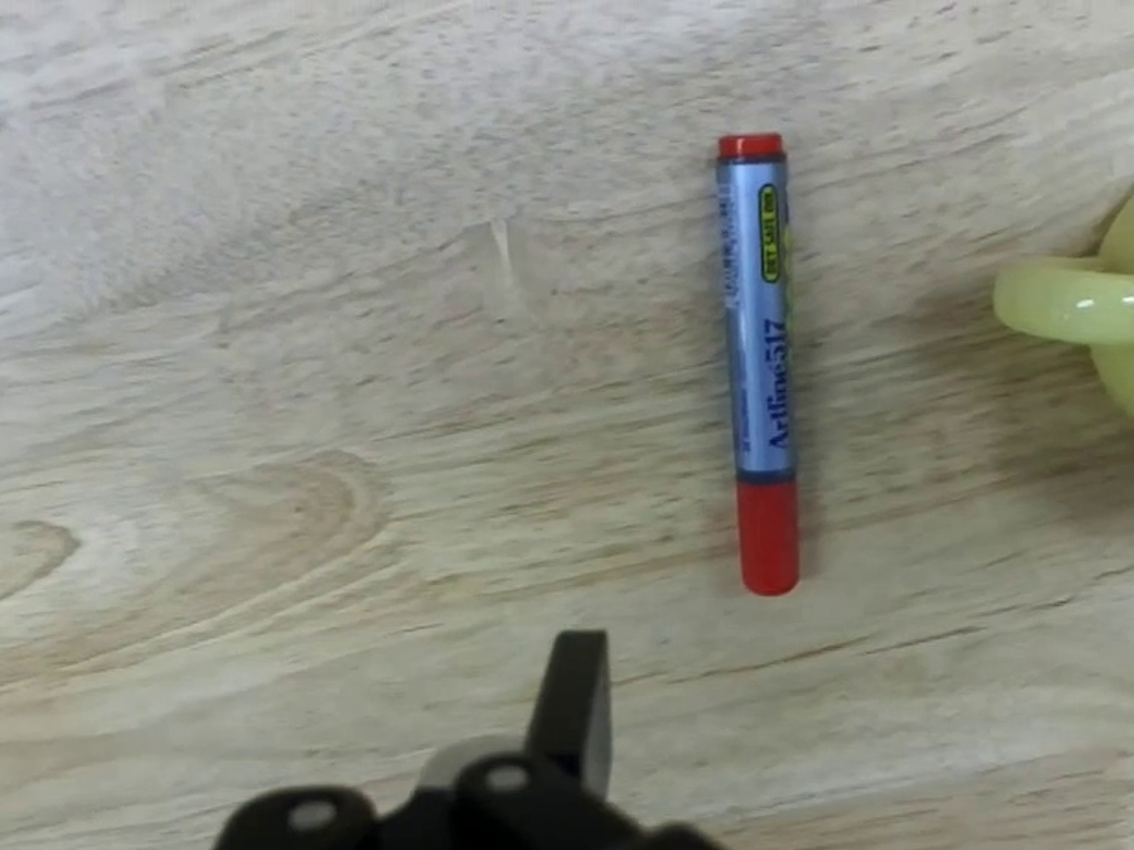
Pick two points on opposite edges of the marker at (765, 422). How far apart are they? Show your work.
True size ≈ 12.8 cm
Opposite edges: (749, 135), (775, 594)
Size in the image = sqrt((775 - 749)^2 + (594 - 135)^2) = 460 px
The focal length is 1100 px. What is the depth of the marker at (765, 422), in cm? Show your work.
Distance from the camera = focal length * true size / size in the image = 1100 * 12.8 / 460 = 30.6 cm
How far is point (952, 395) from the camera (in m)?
0.322
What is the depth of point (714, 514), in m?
0.333
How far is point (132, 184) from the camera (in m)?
0.297
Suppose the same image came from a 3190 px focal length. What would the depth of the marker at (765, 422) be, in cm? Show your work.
Distance from the camera = focal length * true size / size in the image = 3190 * 12.8 / 460 = 88.8 cm
